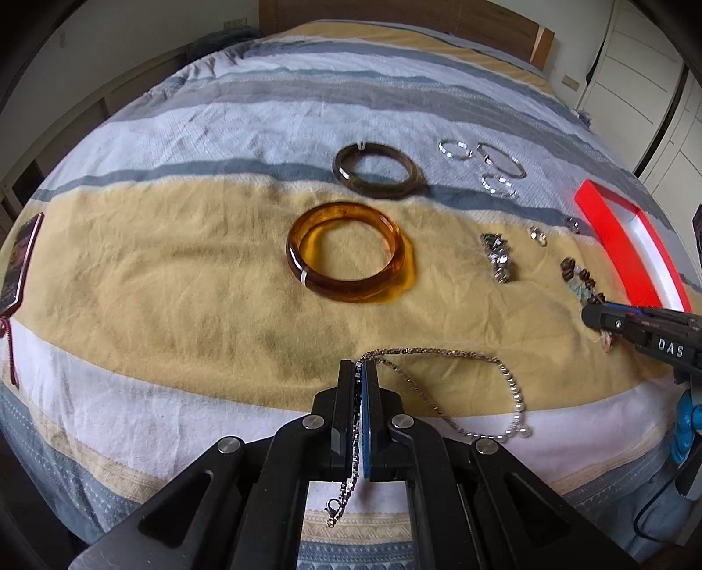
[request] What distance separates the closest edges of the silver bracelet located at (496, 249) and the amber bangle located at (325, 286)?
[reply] 2.8 inches
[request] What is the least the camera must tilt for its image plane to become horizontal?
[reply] 32°
